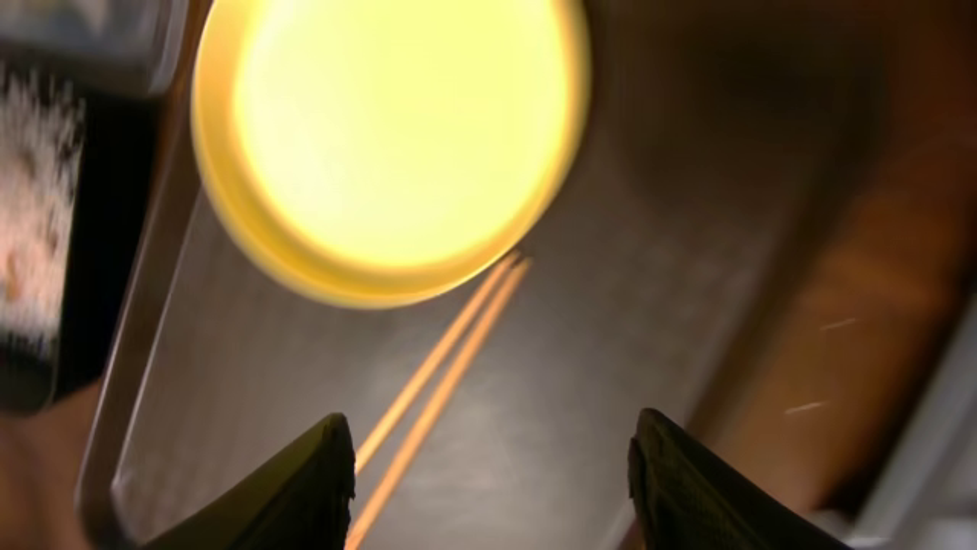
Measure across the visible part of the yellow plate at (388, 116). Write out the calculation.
Actual size ≈ 18.5 cm
Edge pixels: (197, 153), (573, 153)
Apparent size = 573 - 197 = 376 px
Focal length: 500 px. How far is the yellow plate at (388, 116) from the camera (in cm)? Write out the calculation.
Depth = focal length * actual size / apparent size = 500 * 18.5 / 376 = 24.6 cm
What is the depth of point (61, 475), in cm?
31.5
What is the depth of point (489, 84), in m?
0.23
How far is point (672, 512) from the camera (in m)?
0.08
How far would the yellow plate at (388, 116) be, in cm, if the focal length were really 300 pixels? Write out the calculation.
Depth = focal length * actual size / apparent size = 300 * 18.5 / 376 = 14.8 cm
